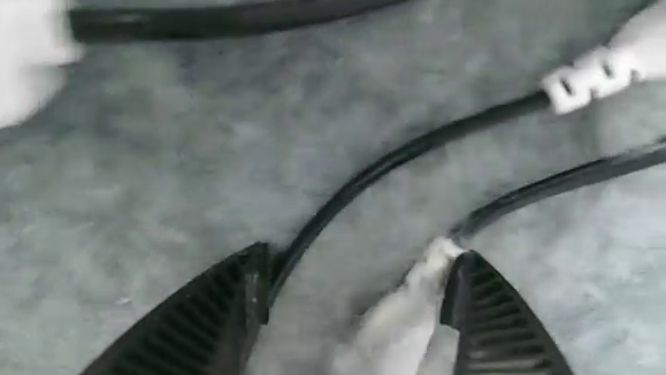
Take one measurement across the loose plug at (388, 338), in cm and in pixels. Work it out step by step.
Actual size ≈ 1.9 cm
Edge pixels: (362, 316), (419, 364)
Size in pixels = sqrt((419 - 362)^2 + (364 - 316)^2) = 75 px
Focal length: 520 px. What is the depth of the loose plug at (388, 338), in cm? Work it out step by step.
Depth = focal length * actual size / size in pixels = 520 * 1.9 / 75 = 13.2 cm
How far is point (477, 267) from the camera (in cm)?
11.0
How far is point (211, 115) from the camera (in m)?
0.103
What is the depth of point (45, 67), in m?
0.088
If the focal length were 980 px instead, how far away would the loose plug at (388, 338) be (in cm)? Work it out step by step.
Depth = focal length * actual size / size in pixels = 980 * 1.9 / 75 = 24.8 cm
